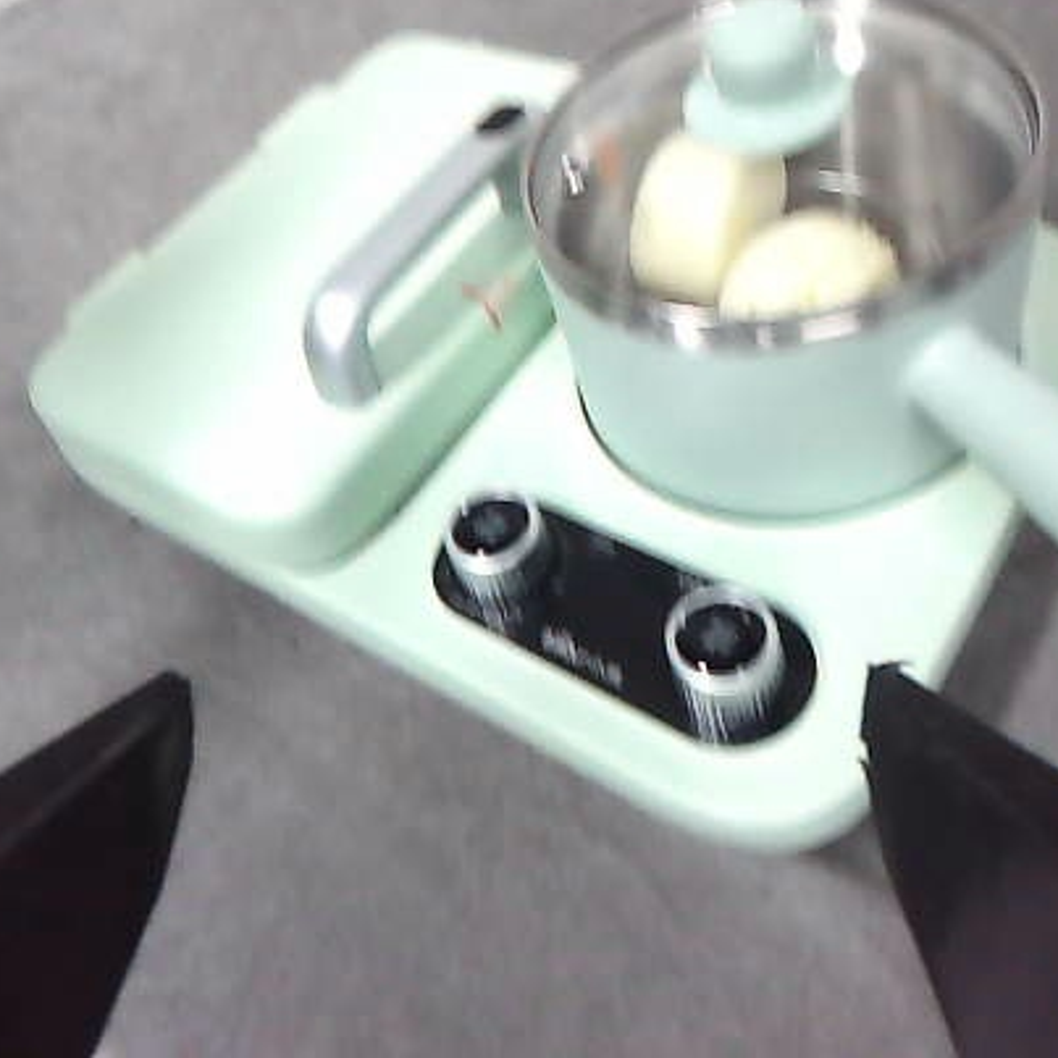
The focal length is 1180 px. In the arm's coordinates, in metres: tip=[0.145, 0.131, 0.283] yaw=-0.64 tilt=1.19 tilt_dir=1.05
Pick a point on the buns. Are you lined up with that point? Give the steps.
Buns: pixel (765, 242)
Going straight down, the gripper lands: below the image
Gap right in the image ~ 0.040 m
Gap up in the image ~ 0.241 m
Image right, in the arm's axes = (cos(yaw), sin(yaw)) = (cos(-0.64), sin(-0.64)) = (0.802, -0.597)
Image up, in the arm's axes = (-sin(yaw), cos(yaw)) = (0.597, 0.802)
Move = gap right * image right + gap up * image up = 0.040 * (0.802, -0.597) + 0.241 * (0.597, 0.802) = (0.176, 0.169) m
Target = tip + move = (0.145, 0.131) + (0.176, 0.169) = (0.321, 0.300) m
Distance to move = sqrt(0.176**2 + 0.169**2) = 0.244 m
Lined up (within 0.02 m)? 0.244 >= 0.02, so no
